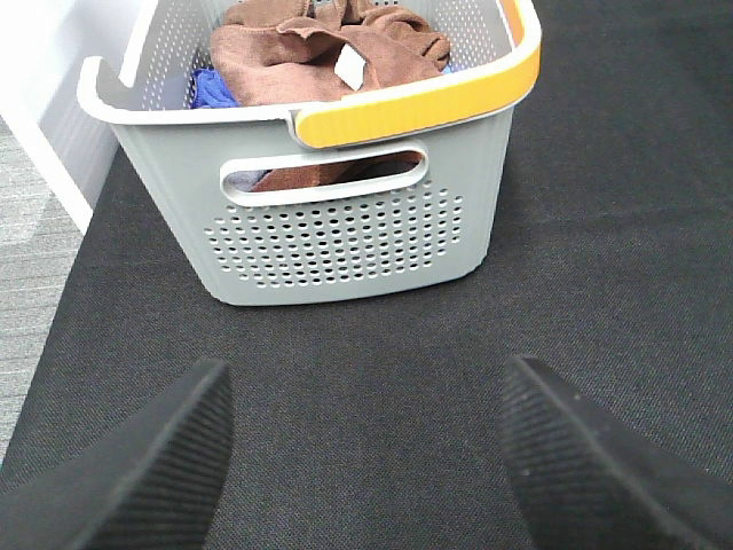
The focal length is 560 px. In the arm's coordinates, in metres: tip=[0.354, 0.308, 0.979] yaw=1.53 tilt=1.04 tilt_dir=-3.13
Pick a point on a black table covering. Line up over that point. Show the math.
Black table covering: at (607, 228)
Spot straight below the gripper: below the image
Gap right in the image ≈ 0.183 m
Gap up in the image ≈ 0.254 m
Image right, in the arm's axes = (cos(yaw), sin(yaw)) = (cos(1.53), sin(1.53)) = (0.041, 0.999)
Image up, in the arm's axes = (-sin(yaw), cos(yaw)) = (-0.999, 0.041)
Move = gap right × image right + gap up × image up = 0.183 × (0.041, 0.999) + 0.254 × (-0.999, 0.041) = (-0.246, 0.193) m
Goal = tip + move = (0.354, 0.308) + (-0.246, 0.193) = (0.108, 0.501) m
Length of the move = √((-0.246)² + 0.193²) = 0.313 m
Lined up before the move (within 0.02 m)? 0.313 ≥ 0.02, so no
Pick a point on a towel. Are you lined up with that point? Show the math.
Towel: at (331, 52)
Spot straight below the gripper: below the image
Gap right in the image ≈ -0.041 m
Gap up in the image ≈ 0.413 m
Image right, in the arm's axes = (cos(yaw), sin(yaw)) = (cos(1.53), sin(1.53)) = (0.041, 0.999)
Image up, in the arm's axes = (-sin(yaw), cos(yaw)) = (-0.999, 0.041)
Move = gap right × image right + gap up × image up = -0.041 × (0.041, 0.999) + 0.413 × (-0.999, 0.041) = (-0.414, -0.024) m
Goal = tip + move = (0.354, 0.308) + (-0.414, -0.024) = (-0.060, 0.284) m
Length of the move = √((-0.414)² + (-0.024)²) = 0.415 m
Lined up (within 0.02 m)? 0.415 ≥ 0.02, so no
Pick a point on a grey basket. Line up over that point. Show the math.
Grey basket: at (343, 251)
Spot straight below the gripper: below the image
Gap right in the image ≈ -0.027 m
Gap up in the image ≈ 0.191 m
Image right, in the arm's axes = (cos(yaw), sin(yaw)) = (cos(1.53), sin(1.53)) = (0.041, 0.999)
Image up, in the arm's axes = (-sin(yaw), cos(yaw)) = (-0.999, 0.041)
Move = gap right × image right + gap up × image up = -0.027 × (0.041, 0.999) + 0.191 × (-0.999, 0.041) = (-0.192, -0.019) m
Goal = tip + move = (0.354, 0.308) + (-0.192, -0.019) = (0.162, 0.289) m
Length of the move = √((-0.192)² + (-0.019)²) = 0.193 m
Lined up before the move (within 0.02 m)? 0.193 ≥ 0.02, so no
